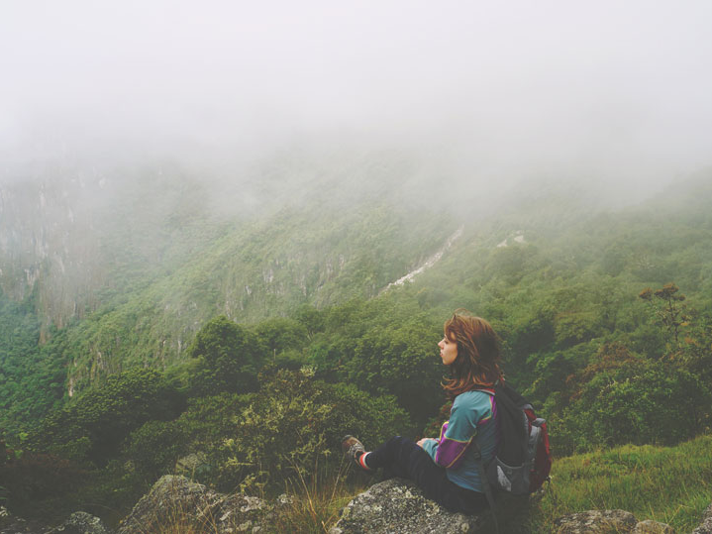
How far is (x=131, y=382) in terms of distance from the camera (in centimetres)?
4167

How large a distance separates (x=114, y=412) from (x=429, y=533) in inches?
1652

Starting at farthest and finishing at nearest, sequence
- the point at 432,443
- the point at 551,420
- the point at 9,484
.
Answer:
the point at 551,420, the point at 9,484, the point at 432,443

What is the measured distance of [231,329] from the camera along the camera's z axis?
5172 centimetres

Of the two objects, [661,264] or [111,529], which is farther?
[661,264]

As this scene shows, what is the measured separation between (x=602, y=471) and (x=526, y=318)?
43109 mm

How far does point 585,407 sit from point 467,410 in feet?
70.8

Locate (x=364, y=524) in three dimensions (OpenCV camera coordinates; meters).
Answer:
(0.11, 2.52, 4.06)

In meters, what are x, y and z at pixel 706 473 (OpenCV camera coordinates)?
(4.85, 2.87, 5.23)

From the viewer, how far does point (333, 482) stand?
6.08 meters

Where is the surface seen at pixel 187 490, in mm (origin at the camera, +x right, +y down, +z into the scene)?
(-2513, 3420, 6646)

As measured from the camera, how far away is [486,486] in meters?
3.56

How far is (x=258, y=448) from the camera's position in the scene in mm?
9022

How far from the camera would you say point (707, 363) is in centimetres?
1785

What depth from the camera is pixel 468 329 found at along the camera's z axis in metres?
3.92

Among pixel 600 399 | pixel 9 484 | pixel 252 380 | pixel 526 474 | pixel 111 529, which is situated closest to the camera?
pixel 526 474

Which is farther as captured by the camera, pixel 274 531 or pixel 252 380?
pixel 252 380

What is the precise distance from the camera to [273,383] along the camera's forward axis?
423 inches

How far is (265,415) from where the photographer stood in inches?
366

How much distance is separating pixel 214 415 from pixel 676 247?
82.9 m

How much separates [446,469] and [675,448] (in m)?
8.73

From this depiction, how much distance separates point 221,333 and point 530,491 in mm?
50599

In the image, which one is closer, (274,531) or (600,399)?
(274,531)
